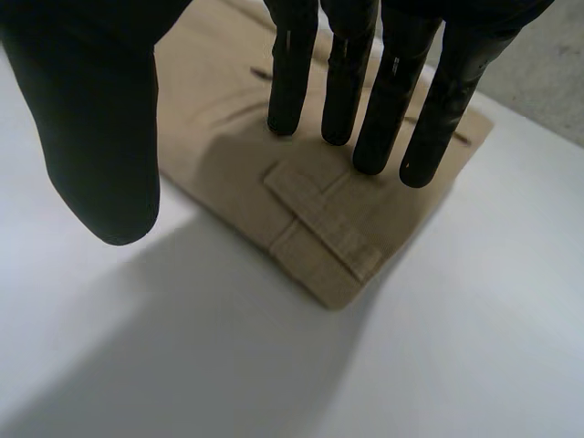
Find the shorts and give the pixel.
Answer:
(319, 228)

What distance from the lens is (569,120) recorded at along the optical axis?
1.897 ft

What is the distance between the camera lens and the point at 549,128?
0.595 metres

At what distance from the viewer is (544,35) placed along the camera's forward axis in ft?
1.795

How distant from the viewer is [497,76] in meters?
0.598
